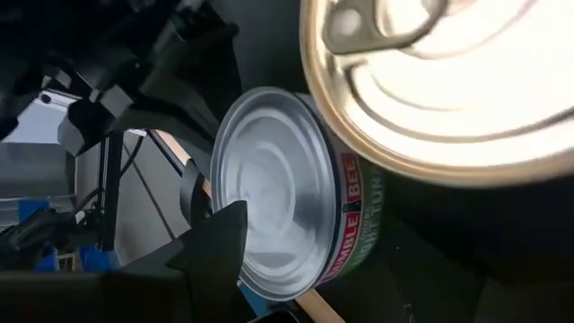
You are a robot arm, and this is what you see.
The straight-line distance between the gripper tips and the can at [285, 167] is 2 cm.
